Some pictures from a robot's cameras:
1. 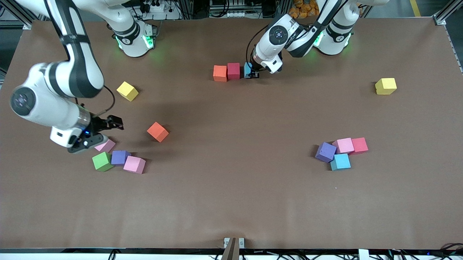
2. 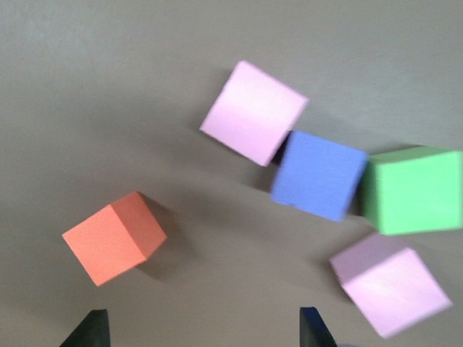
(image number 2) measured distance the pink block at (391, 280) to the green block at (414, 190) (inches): 3.0
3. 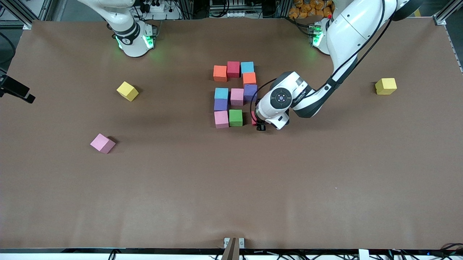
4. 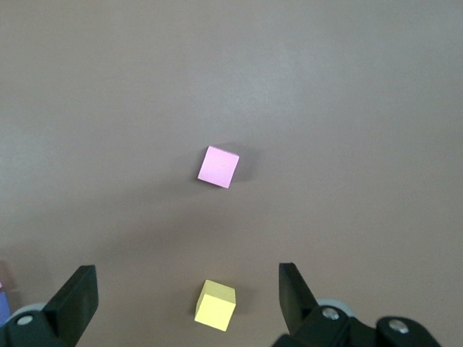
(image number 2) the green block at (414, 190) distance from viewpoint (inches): 9.8
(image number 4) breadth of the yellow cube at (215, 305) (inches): 2.7
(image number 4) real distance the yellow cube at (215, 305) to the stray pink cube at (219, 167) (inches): 10.3
